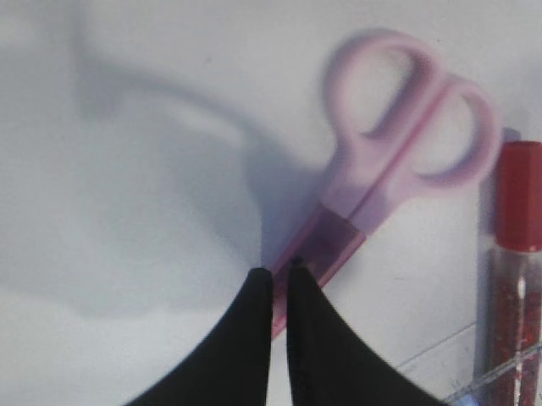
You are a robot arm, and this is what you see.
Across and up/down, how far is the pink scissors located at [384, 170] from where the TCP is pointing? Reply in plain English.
Shift 3.3 centimetres to the right and 3.2 centimetres up.
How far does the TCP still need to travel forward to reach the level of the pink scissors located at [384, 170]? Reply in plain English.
2.2 centimetres.
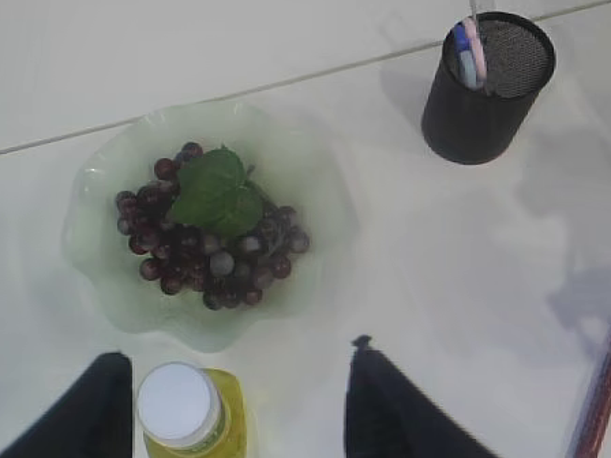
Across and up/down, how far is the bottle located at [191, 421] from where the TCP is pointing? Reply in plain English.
Shift 2.0 centimetres to the left and 13.5 centimetres down.
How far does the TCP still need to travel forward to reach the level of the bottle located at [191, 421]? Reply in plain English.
17.1 centimetres.
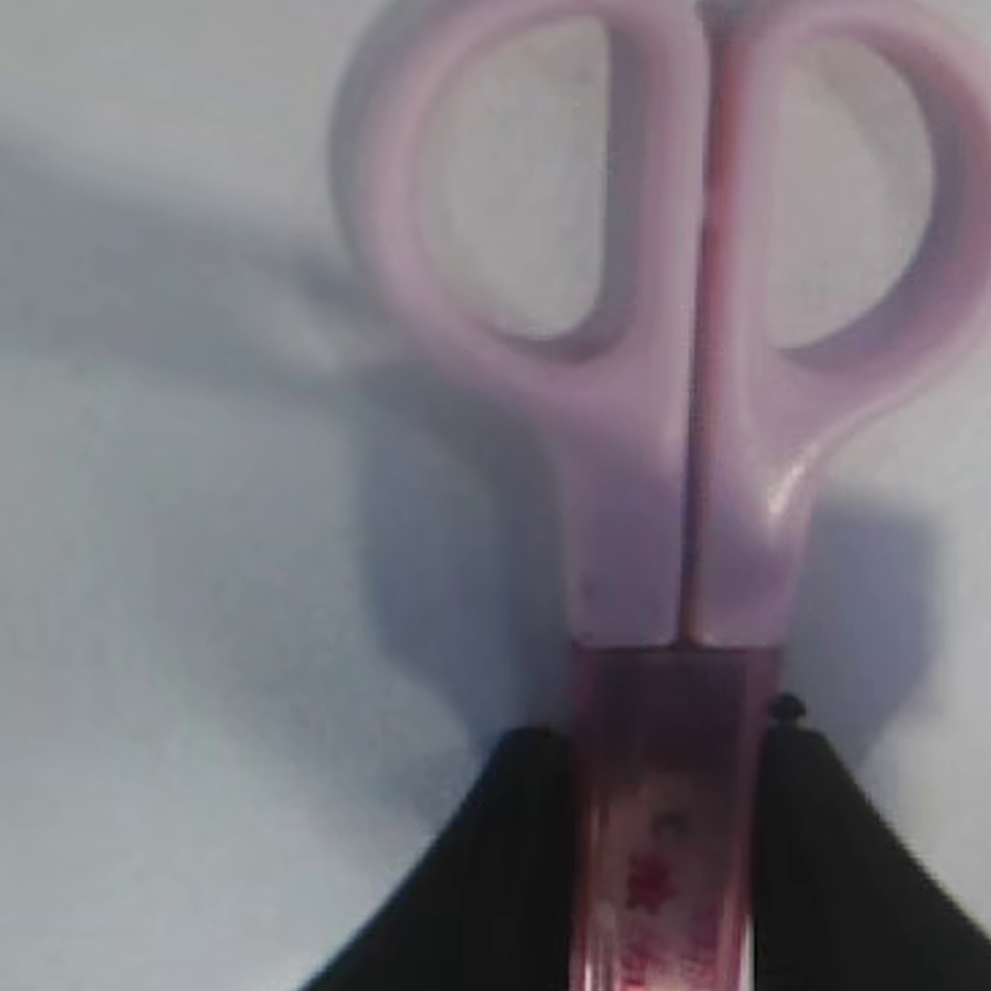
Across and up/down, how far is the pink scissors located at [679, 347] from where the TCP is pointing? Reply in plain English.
Shift 0.1 centimetres to the right and 4.4 centimetres up.
